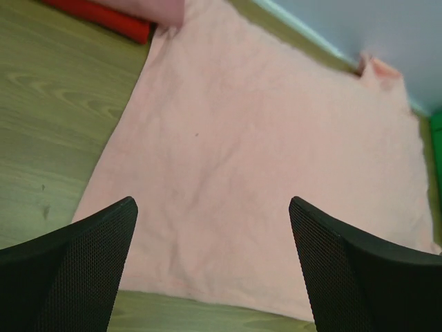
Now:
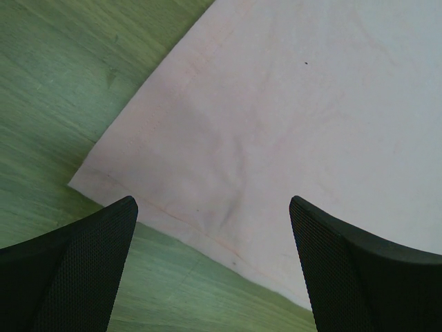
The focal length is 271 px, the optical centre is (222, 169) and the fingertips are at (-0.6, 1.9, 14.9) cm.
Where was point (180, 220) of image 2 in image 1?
[136, 277]
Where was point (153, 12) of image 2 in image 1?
[65, 161]
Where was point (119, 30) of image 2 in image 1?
[44, 181]
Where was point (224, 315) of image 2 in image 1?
out of view
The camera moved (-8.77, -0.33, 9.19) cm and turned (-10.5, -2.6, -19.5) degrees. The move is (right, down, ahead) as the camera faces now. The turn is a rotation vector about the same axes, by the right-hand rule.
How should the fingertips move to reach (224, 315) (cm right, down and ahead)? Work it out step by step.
Match in image 1: out of view, so can't triangulate
Depth by eye ≈ 23.4 cm
Right of the camera = (x - centre x) × depth / focal length = (224 - 222) × 23.4 / 271 = 0.2 cm
Down from the camera = (y - centre y) × depth / focal length = (315 - 169) × 23.4 / 271 = 12.6 cm
Offset = (right, down, depth) - fingertips = (0.2, 12.6, 23.4) - (-0.6, 1.9, 14.9) = (0.8, 10.7, 8.5) cm
Between the fingers? no
